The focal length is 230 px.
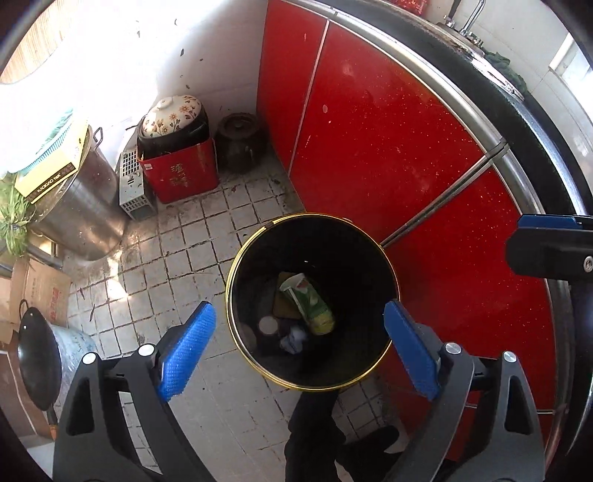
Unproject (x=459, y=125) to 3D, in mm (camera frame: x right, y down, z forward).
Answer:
(194, -138, 195)

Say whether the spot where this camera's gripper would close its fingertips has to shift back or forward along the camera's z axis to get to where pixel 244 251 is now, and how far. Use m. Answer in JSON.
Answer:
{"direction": "forward", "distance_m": 0.158}

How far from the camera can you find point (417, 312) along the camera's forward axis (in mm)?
386

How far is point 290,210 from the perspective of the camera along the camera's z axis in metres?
0.91

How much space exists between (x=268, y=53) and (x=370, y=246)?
717 millimetres

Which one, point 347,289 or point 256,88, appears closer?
point 347,289

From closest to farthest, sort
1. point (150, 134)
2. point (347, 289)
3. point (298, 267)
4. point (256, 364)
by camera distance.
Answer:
1. point (256, 364)
2. point (347, 289)
3. point (298, 267)
4. point (150, 134)

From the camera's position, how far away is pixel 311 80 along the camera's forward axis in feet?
1.45

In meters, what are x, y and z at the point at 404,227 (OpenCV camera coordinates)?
(0.184, -0.022, 0.360)

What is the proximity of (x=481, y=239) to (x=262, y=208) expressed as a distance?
0.78 metres

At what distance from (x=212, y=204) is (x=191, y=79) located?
1.694 feet

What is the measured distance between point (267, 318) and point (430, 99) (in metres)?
0.48

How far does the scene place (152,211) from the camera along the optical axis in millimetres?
777

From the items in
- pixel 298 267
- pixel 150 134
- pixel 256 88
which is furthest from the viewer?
pixel 256 88

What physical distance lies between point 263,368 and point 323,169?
47.1 centimetres

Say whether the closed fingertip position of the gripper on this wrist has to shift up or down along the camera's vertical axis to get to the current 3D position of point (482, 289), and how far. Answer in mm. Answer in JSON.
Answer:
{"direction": "down", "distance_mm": 33}

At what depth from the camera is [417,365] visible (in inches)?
2.66

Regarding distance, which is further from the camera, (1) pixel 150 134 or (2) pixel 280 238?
(1) pixel 150 134

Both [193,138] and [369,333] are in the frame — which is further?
[193,138]

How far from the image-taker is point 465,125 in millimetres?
185

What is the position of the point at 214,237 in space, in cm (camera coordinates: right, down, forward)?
(-31.3, -0.9, 81.8)

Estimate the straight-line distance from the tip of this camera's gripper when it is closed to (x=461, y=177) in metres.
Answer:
0.26

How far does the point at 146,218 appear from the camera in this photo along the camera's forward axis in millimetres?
784

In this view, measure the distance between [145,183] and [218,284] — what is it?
47.2cm

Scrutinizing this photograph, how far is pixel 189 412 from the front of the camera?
0.56 meters

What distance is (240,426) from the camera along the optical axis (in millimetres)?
571

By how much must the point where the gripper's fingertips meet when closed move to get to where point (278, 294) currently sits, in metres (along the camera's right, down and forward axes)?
(-0.041, 0.085, 0.357)
